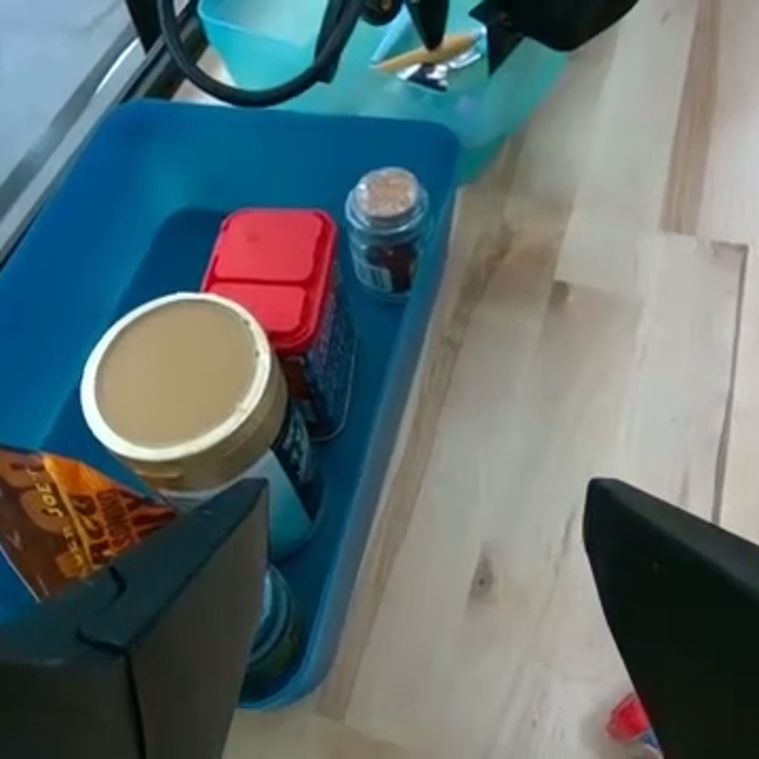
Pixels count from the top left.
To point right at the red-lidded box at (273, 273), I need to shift 4.7 centimeters left and 0.8 centimeters up.
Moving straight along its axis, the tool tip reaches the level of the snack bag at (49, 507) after 8.5 centimeters.
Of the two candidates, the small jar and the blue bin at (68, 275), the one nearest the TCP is the small jar.
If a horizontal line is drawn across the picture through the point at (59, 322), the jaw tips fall below it.
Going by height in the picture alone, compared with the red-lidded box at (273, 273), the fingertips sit lower.
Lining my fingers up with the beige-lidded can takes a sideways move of 6.7 centimeters left.
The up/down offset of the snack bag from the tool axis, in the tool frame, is 5.0 centimeters down.
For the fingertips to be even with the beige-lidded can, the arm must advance 9.7 centimeters.
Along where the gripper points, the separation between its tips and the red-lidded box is 16.0 centimeters.
